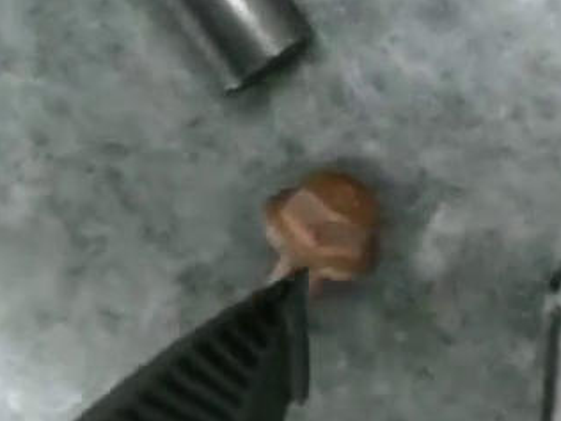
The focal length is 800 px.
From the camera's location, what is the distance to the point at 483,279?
13.5 cm

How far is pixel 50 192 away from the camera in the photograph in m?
0.16

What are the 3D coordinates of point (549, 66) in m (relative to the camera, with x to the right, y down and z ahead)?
(0.041, -0.022, 0.119)

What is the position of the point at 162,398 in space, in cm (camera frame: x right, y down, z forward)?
(-1.5, 2.4, 10.3)

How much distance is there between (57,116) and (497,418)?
99 millimetres

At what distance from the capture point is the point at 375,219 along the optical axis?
127mm

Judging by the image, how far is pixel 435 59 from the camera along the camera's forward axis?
12.5cm

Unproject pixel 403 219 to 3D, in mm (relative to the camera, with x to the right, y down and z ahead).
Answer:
(21, 2, 136)

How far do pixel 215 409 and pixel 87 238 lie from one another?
0.07m

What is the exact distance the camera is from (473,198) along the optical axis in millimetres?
131

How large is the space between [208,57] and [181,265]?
4.2cm

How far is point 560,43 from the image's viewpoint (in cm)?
11.8

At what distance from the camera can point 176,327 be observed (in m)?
0.16

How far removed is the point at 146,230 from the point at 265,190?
0.03 metres

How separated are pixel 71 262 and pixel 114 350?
2.0 cm

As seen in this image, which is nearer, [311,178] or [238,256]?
[311,178]

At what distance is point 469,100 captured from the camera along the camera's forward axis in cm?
12.5

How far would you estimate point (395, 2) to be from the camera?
124 millimetres

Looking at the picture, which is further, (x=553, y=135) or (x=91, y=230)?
(x=91, y=230)

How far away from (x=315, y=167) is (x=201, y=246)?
0.03 meters
